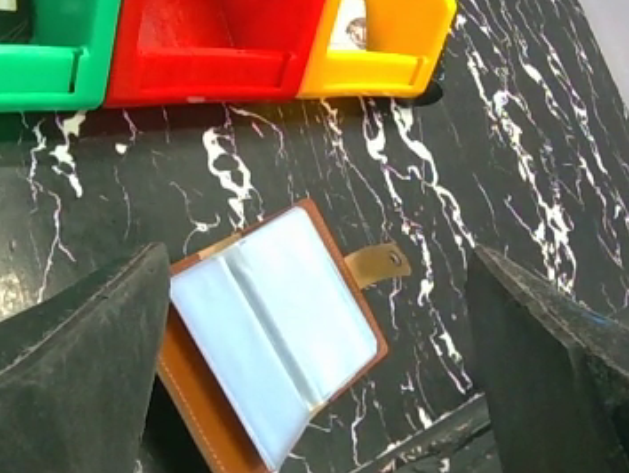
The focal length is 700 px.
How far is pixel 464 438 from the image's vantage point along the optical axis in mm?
450

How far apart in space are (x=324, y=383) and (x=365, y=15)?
25.8 centimetres

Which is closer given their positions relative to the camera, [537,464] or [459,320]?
[537,464]

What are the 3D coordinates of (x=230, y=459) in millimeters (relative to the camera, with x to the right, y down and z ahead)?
(-36, 94, 302)

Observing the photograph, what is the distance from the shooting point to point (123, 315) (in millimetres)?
119

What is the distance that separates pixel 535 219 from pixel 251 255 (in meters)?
0.304

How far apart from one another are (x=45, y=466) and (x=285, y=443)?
244 mm

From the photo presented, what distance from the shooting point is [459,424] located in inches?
17.72

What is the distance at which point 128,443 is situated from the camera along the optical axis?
0.124m

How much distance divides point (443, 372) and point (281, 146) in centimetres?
17.7

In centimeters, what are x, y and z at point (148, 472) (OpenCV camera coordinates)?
(-7.3, 10.2, 31.3)

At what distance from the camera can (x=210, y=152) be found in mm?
385

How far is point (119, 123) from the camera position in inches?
13.94

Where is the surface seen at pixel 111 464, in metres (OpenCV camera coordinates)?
(-0.032, 0.036, 0.114)

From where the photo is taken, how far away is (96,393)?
0.348 feet

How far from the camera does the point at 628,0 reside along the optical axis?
77.0 centimetres

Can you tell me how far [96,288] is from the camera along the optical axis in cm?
11.6

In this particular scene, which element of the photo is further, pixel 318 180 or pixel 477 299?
pixel 318 180

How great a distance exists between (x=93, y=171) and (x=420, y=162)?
24.8cm

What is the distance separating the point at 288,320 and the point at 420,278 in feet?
0.417

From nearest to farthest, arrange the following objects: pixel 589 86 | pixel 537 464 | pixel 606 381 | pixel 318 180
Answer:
pixel 606 381
pixel 537 464
pixel 318 180
pixel 589 86

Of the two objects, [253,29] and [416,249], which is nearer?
[253,29]

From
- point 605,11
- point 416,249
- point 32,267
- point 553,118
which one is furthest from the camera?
point 605,11
